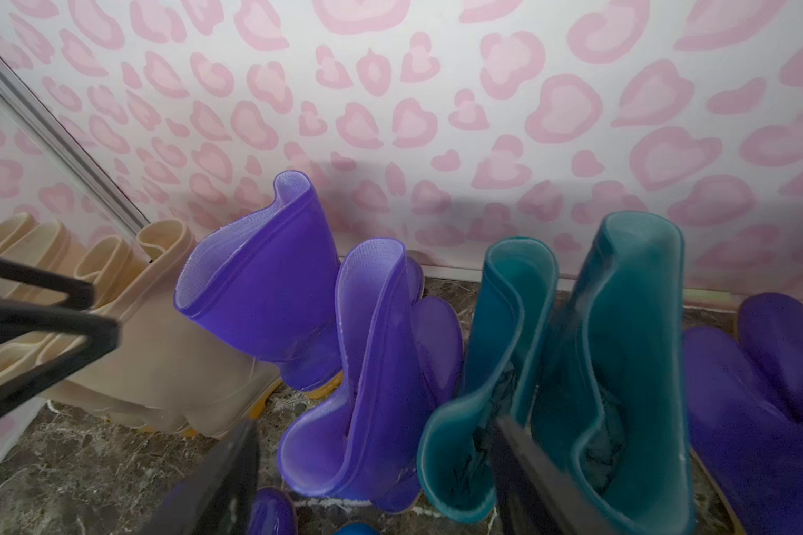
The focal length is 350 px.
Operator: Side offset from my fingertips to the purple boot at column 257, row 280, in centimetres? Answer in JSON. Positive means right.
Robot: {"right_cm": -10.5}
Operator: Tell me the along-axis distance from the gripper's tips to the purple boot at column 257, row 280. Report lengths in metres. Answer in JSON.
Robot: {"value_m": 0.205}
